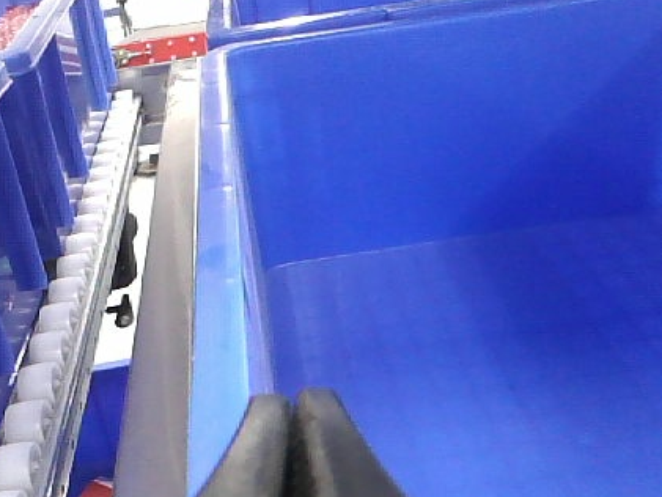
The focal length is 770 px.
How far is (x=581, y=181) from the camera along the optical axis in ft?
1.81

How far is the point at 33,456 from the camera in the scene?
0.44 meters

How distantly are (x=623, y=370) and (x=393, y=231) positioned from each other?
18.4 cm

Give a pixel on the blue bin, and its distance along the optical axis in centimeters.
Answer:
(217, 219), 28.8 centimeters

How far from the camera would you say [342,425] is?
0.346 feet

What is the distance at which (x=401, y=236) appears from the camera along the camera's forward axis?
1.827ft

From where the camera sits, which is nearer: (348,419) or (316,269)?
(348,419)

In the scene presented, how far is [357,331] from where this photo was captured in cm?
48.2

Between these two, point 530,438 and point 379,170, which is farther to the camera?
point 379,170

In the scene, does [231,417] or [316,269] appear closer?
[231,417]

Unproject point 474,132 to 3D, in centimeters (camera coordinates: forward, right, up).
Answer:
(52.4, 9.5, 7.7)

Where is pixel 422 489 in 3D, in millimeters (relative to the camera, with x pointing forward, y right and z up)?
(365, 42, -112)

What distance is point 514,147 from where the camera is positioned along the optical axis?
1.748ft

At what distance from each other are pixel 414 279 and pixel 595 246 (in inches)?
5.04

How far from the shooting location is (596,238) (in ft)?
1.82

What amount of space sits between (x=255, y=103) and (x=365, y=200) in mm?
105

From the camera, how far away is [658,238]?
548 mm

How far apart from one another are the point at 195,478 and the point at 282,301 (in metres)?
0.35
